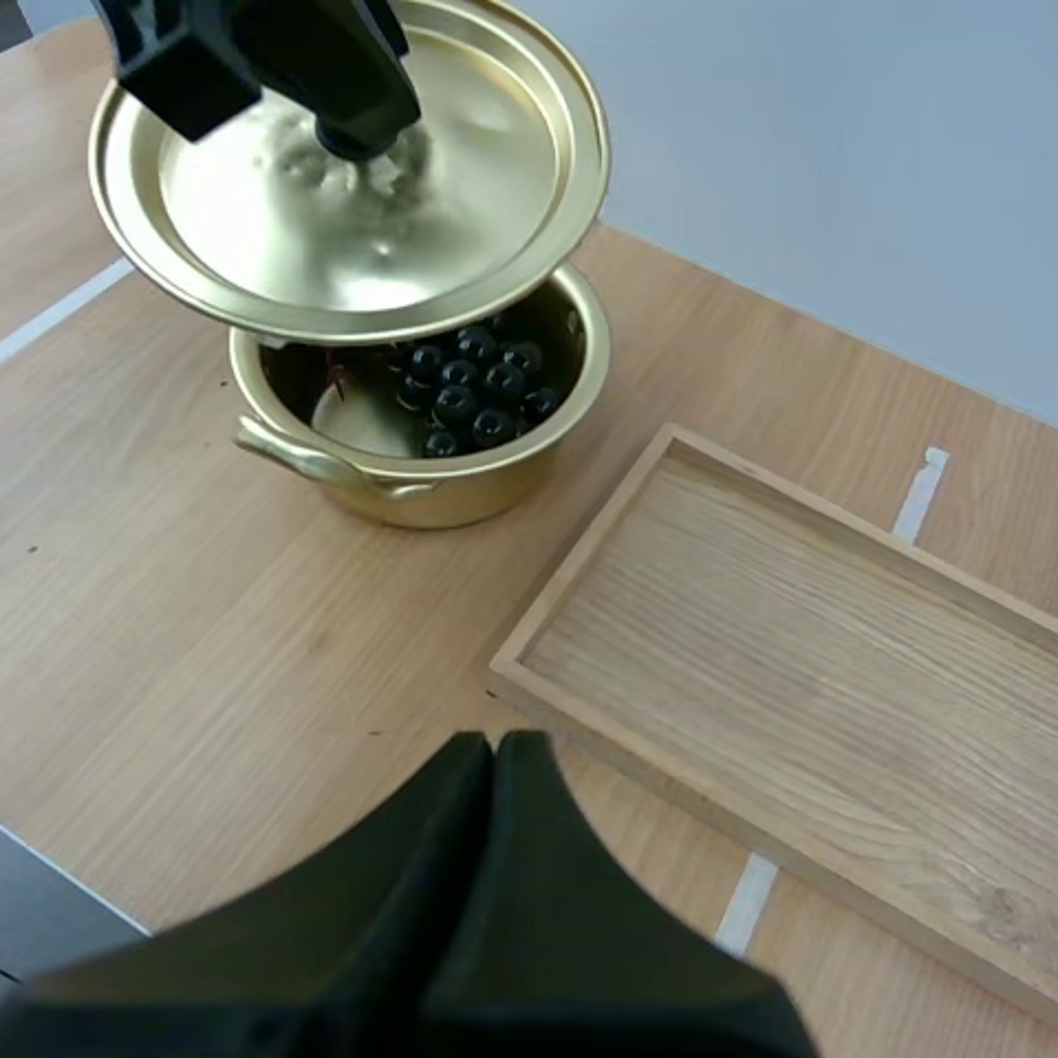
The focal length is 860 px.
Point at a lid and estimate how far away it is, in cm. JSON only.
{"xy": [285, 241], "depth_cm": 27.5}
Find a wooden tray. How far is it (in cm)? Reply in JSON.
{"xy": [935, 750], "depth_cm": 36.2}
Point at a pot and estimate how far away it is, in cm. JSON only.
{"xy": [373, 430], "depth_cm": 42.0}
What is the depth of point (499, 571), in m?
0.397
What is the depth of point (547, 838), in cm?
8.4
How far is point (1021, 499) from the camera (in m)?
0.456
